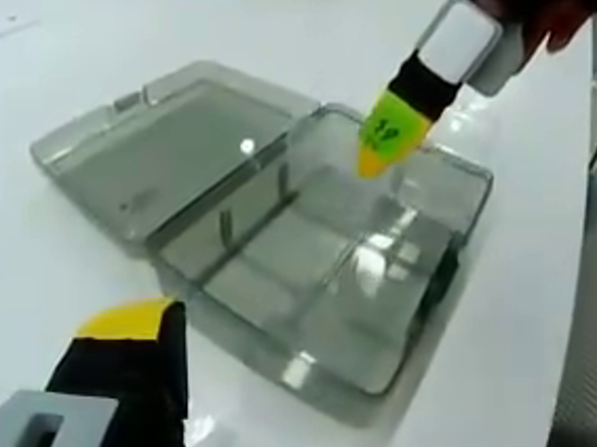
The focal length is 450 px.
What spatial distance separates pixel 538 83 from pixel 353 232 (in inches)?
14.23

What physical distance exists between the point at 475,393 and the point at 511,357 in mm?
32

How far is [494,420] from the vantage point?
187 millimetres

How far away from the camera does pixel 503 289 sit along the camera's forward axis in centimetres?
24.5

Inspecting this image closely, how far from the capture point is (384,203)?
0.286 m

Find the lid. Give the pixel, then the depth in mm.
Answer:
[157, 144], 271 mm

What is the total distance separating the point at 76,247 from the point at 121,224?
47mm

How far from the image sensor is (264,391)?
0.196 m

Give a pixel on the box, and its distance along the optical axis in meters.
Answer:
(328, 270), 0.246 meters

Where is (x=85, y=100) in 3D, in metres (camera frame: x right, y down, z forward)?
(-0.180, -0.086, 0.329)

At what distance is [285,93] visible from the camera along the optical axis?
304 millimetres

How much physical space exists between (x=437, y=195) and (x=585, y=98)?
344 mm

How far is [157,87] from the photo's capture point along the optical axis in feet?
0.993

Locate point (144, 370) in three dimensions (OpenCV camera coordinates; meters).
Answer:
(-0.032, 0.030, 0.082)

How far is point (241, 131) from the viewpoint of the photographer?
0.945 ft

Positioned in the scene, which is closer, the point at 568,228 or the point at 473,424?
the point at 473,424

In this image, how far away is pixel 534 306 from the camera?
23.5 centimetres

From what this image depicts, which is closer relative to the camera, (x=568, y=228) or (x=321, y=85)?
(x=568, y=228)

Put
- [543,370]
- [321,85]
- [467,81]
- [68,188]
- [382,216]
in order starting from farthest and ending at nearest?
[321,85] > [382,216] > [68,188] > [543,370] > [467,81]
